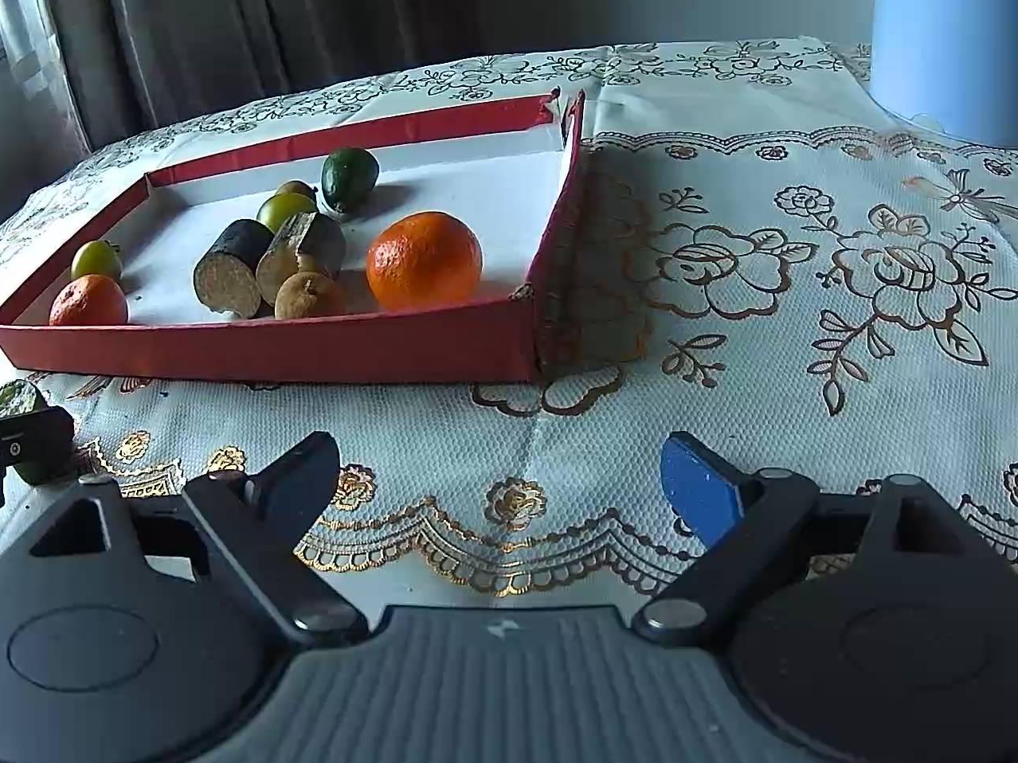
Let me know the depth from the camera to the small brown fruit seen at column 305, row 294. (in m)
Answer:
0.218 metres
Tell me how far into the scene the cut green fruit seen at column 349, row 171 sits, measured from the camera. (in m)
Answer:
0.310 metres
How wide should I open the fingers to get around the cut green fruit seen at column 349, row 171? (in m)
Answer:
0.030 metres
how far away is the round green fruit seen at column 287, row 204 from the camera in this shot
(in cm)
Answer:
27.8 centimetres
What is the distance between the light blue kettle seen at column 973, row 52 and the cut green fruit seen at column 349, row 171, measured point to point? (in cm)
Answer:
38.6 centimetres
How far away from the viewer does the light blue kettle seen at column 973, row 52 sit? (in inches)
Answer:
10.1 inches
